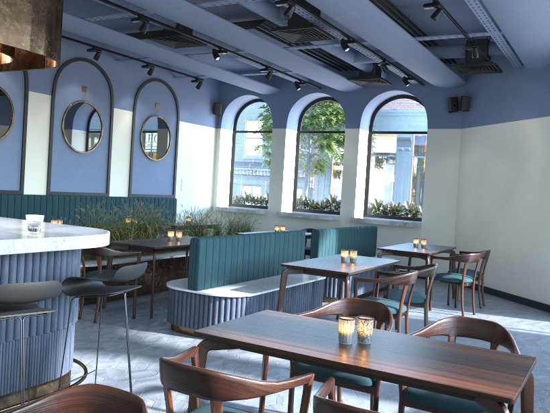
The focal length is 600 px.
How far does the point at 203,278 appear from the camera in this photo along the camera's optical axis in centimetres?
570

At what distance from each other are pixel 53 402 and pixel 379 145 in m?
10.3

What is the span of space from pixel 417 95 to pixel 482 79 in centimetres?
127

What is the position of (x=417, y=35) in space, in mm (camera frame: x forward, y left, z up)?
(8748, -2092, 2503)

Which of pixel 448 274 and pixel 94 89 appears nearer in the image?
pixel 448 274

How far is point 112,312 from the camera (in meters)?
6.56

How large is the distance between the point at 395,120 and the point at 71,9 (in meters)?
6.10

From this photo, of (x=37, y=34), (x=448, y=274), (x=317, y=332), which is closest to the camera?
(x=317, y=332)

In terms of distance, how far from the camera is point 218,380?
85.4 inches

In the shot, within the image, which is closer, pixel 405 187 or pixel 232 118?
pixel 405 187

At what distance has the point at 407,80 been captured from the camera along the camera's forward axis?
32.4 feet

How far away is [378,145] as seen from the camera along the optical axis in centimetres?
1168

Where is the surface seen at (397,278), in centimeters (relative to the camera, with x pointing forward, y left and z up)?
(524, -107, -63)

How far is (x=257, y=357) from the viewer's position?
16.9 ft

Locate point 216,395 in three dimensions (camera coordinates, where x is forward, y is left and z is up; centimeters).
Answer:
(218, 21, -68)

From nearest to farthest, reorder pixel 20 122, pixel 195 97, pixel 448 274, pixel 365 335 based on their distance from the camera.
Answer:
pixel 365 335 < pixel 448 274 < pixel 20 122 < pixel 195 97

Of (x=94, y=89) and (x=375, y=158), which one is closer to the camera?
(x=94, y=89)

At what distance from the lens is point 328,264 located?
5.79 meters

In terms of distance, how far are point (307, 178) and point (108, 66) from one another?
4555 millimetres

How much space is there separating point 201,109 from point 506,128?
6.10m

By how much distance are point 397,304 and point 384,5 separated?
3.96 meters

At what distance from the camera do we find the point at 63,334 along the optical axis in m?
3.92

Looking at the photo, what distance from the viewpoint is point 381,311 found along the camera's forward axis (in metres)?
3.71
